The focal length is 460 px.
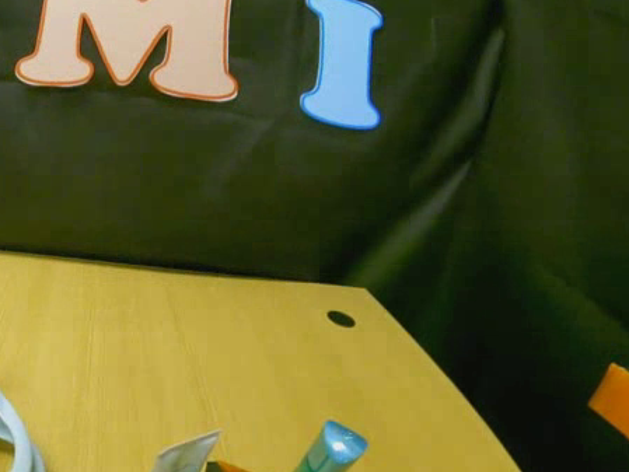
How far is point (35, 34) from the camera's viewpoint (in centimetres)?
54.2

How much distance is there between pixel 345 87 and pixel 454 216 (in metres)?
0.442

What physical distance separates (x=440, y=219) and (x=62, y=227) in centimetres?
82.3

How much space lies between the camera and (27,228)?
64.0 centimetres

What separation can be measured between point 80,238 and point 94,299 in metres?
0.128

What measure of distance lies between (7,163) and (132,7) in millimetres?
365

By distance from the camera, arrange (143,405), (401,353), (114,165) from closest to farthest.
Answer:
(143,405) → (114,165) → (401,353)

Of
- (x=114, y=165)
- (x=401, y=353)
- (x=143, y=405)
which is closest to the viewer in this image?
(x=143, y=405)

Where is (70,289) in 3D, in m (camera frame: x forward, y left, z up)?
(0.663, 0.404, -0.100)

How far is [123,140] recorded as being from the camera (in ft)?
2.207

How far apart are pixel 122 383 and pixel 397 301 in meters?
0.738

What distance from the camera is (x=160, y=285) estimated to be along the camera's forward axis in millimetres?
787

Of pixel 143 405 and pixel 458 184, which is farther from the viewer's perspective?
pixel 458 184

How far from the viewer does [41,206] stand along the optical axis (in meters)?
0.640

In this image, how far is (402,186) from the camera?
0.982 metres

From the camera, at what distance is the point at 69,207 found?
66.6cm

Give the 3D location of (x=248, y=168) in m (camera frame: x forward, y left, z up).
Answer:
(0.796, 0.112, 0.135)

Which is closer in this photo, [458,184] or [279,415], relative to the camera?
[279,415]

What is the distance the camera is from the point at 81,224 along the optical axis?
2.257 feet

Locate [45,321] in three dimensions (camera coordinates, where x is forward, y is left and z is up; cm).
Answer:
(56.4, 39.2, -14.5)

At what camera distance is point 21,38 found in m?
0.533

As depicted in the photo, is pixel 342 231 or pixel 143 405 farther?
pixel 342 231

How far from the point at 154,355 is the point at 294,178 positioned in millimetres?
445
